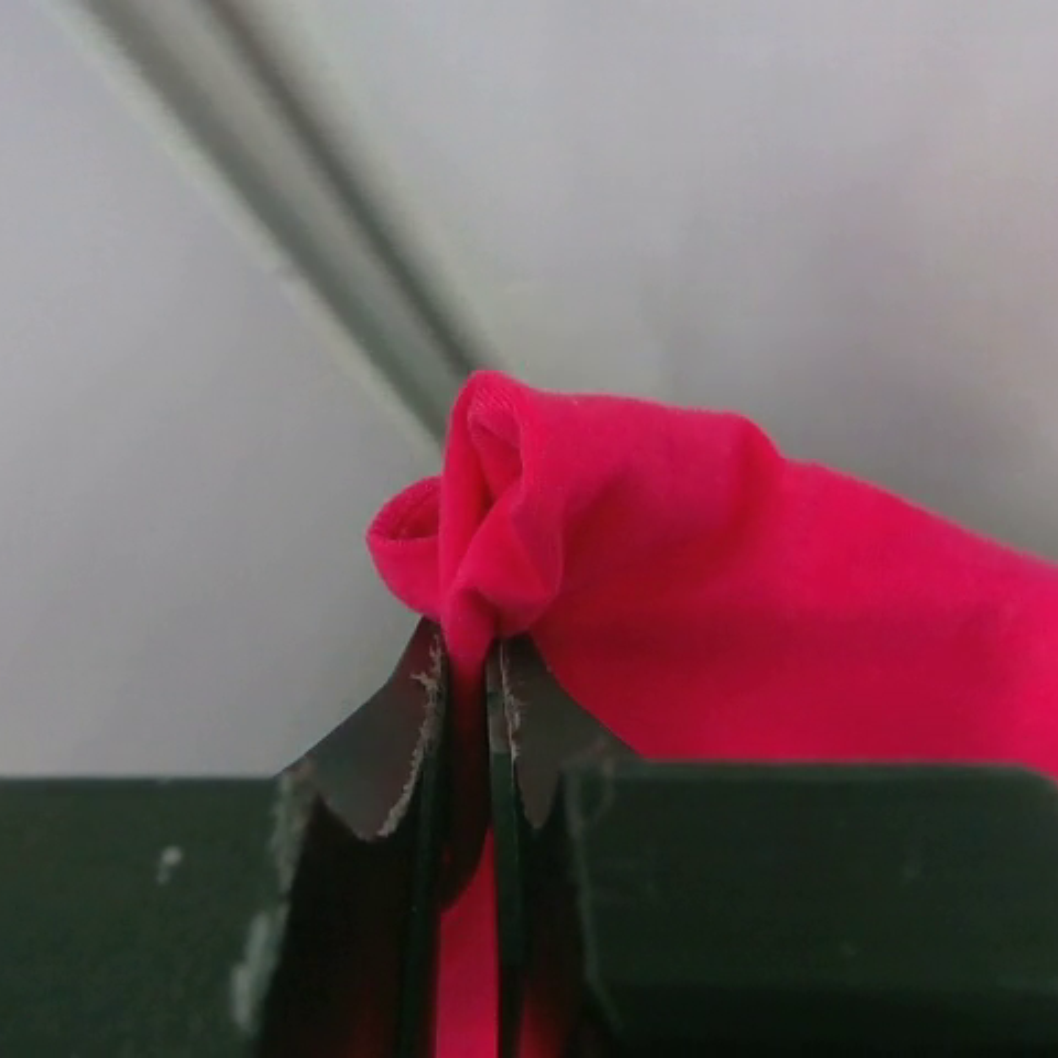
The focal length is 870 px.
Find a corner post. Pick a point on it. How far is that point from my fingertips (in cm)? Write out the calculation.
Where the fingertips would meet: at (476, 640), depth: about 14.9 cm
Corner post: at (296, 221), depth: about 25.6 cm
Ahead = object depth - fingertip depth = 25.6 - 14.9 = 10.7 cm
Right of the fingertips: about -5.6 cm
Down from the fingertips: about -11.1 cm
Distance = sqrt(ahead^2 + right^2 + down^2) = sqrt(10.7^2 + (-5.6)^2 + (-11.1)^2) = 16.4 cm
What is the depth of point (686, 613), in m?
0.165
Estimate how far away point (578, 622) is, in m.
0.156
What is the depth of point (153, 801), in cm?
3.3
